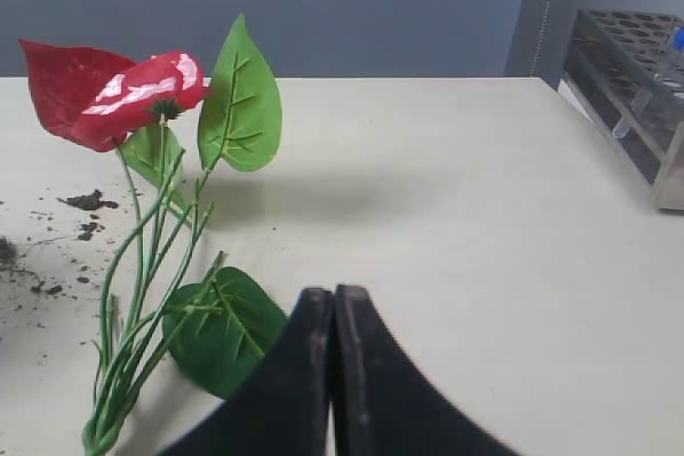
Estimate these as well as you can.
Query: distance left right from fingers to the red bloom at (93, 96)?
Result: 178 mm to the left.
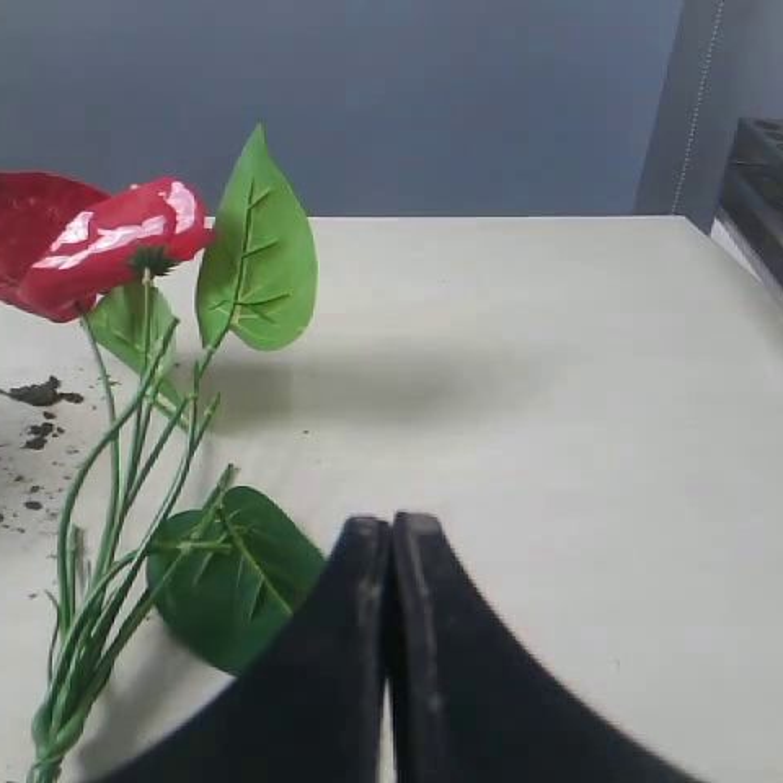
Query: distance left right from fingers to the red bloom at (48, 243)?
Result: 189 mm to the left.
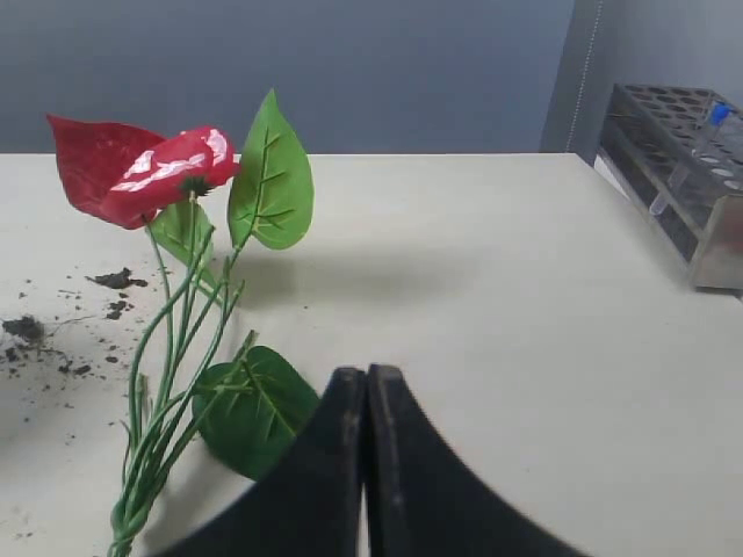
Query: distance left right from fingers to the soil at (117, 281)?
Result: 203 mm to the left.
